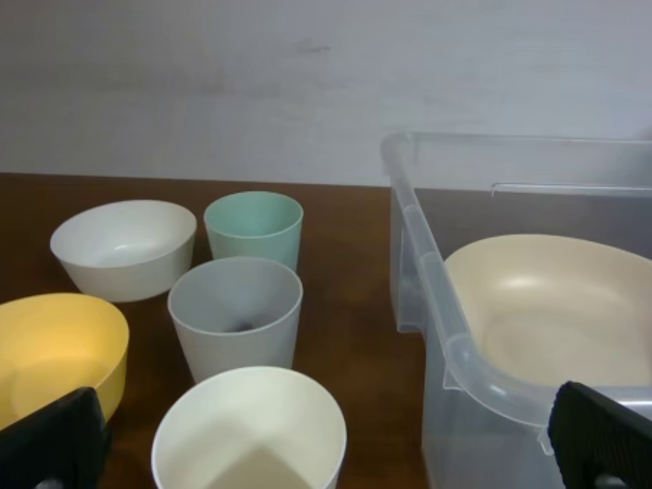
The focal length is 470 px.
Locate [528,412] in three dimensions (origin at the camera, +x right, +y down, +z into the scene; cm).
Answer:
(6.1, 5.0, 13.8)

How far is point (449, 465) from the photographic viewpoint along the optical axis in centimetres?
22.2

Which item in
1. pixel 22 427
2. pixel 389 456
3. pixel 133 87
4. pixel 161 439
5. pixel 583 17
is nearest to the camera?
pixel 22 427

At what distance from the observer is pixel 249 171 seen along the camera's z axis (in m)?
0.634

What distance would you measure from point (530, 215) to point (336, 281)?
0.599 feet

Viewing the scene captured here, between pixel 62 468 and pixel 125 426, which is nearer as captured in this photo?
pixel 62 468

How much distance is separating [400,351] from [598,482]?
27.8 cm

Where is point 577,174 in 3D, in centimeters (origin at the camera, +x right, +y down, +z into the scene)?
(21.1, -5.9, 38.6)

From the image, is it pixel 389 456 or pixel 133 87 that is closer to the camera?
pixel 389 456

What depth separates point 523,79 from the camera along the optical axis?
0.558 metres

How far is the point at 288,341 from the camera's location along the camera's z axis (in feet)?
0.894

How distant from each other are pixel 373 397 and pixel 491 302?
0.389 feet

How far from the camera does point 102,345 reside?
32.6 centimetres

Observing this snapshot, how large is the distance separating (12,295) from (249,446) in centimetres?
30.0

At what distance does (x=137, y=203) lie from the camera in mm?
460

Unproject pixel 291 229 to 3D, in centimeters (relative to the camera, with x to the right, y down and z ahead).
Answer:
(-2.5, -1.1, 34.8)

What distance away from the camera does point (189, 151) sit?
0.625 metres

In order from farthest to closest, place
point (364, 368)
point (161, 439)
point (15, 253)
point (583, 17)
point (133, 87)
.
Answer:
point (133, 87), point (583, 17), point (15, 253), point (364, 368), point (161, 439)

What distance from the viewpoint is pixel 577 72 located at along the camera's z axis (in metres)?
0.552

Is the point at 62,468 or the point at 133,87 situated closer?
the point at 62,468

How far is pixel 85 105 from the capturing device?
60.2 centimetres

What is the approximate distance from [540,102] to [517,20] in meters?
0.103

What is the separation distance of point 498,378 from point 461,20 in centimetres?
49.9
